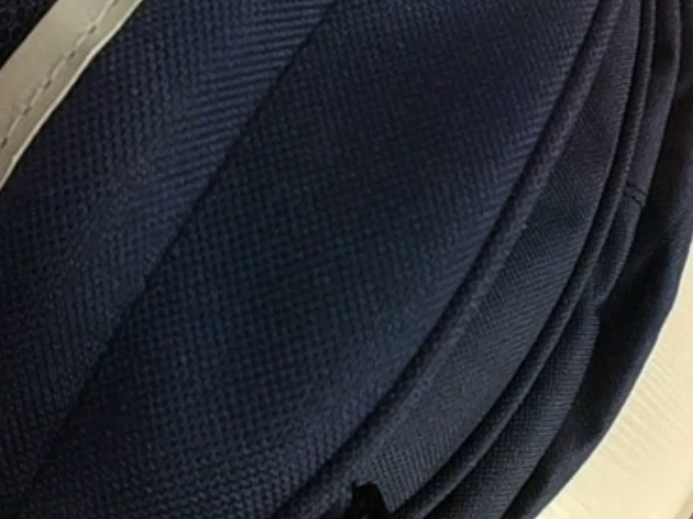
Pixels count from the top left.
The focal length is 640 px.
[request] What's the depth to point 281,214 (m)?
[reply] Looks like 0.083 m.
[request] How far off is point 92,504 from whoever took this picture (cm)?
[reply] Around 7.1 cm.
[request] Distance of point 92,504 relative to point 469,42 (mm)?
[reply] That's roughly 83 mm.
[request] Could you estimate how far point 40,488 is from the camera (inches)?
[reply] Estimated at 2.7 in.
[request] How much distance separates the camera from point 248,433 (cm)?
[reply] I'd say 7.6 cm.
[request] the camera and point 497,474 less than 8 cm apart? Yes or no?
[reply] No.
